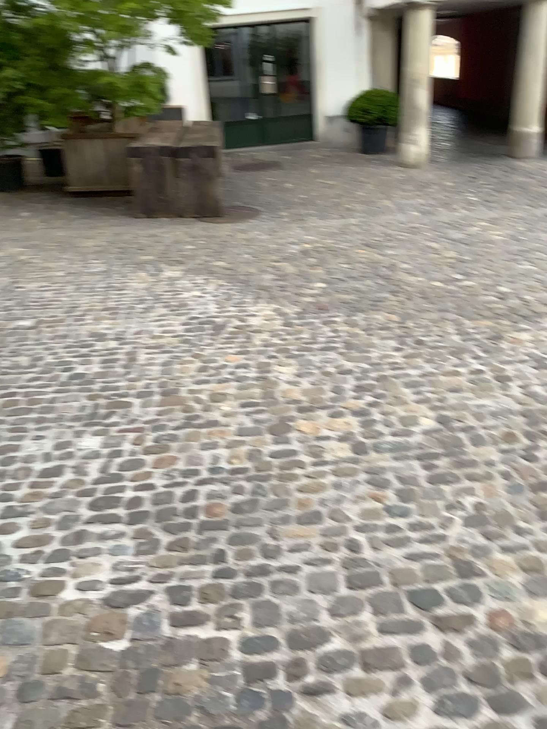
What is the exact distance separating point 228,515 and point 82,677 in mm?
733

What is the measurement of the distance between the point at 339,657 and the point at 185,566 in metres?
0.59

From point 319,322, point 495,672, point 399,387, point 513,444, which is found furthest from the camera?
point 319,322

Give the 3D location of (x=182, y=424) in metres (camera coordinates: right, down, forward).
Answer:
(-0.42, 0.28, 2.80)

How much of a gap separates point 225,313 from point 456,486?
212 cm

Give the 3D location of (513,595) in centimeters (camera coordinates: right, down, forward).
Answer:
(72, 70, 183)

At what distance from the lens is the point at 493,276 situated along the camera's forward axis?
4500 mm

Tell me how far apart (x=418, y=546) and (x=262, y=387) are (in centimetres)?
129

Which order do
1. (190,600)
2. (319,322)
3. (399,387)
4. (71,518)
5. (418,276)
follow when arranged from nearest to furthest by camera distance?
1. (190,600)
2. (71,518)
3. (399,387)
4. (319,322)
5. (418,276)

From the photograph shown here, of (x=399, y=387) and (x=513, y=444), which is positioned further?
(x=399, y=387)

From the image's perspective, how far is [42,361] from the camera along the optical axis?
136 inches

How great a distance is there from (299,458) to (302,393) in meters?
0.56

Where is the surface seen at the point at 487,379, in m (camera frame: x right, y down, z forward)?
(1.08, 0.08, 3.09)

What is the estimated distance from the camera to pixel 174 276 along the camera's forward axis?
15.6 ft

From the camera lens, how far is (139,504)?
229cm

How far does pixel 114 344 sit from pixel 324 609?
2.27 metres

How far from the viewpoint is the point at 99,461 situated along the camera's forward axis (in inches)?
100

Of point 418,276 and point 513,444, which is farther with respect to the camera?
point 418,276

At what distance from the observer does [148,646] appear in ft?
5.68

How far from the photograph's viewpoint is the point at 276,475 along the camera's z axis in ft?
7.97

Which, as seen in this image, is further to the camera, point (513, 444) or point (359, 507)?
point (513, 444)

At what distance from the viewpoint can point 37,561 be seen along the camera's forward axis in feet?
6.72

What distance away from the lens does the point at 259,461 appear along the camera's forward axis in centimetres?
252
